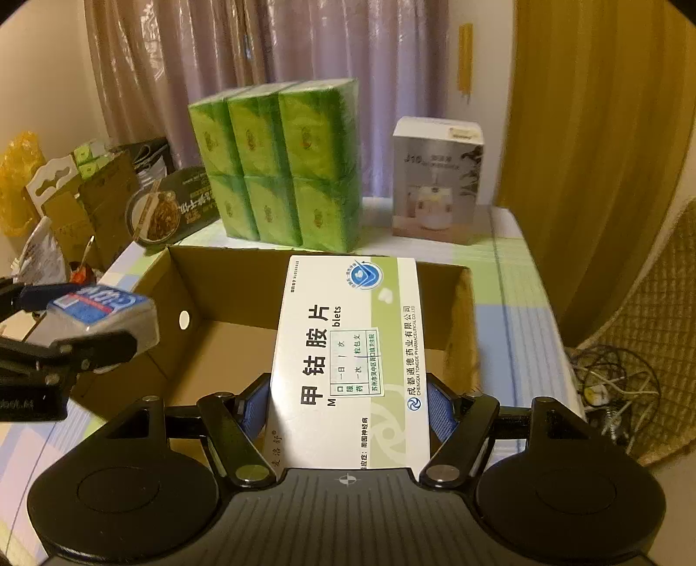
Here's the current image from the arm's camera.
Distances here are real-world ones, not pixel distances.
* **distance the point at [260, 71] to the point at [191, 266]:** 114.1 cm
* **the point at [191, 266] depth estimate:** 34.6 cm
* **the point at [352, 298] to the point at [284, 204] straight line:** 37.2 cm
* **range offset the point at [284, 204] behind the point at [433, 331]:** 13.8 cm
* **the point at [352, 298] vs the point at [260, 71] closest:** the point at [352, 298]
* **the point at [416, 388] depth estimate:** 12.0 cm
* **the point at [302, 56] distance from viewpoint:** 106.6 cm
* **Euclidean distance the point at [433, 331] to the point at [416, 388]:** 22.4 cm
